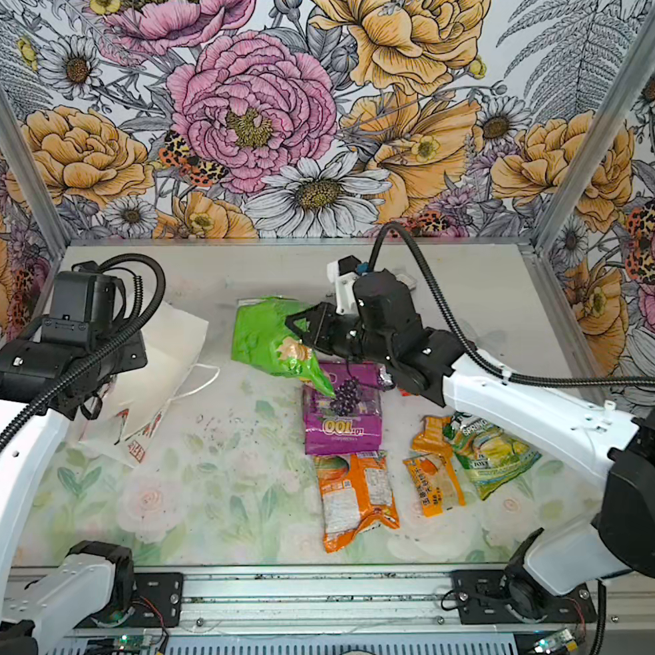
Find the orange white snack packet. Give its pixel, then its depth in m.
(357, 494), 0.817 m
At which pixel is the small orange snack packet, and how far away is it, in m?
(433, 474), 0.863 m
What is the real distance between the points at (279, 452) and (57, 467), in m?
0.387
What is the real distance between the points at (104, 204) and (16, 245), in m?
0.212
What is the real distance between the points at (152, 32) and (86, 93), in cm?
18.3
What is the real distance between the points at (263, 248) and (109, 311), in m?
0.732
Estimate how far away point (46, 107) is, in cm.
98.9
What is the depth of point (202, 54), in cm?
91.7
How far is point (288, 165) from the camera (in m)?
1.104
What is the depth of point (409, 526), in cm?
82.3
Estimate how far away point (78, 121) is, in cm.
101.4
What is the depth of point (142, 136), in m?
1.034
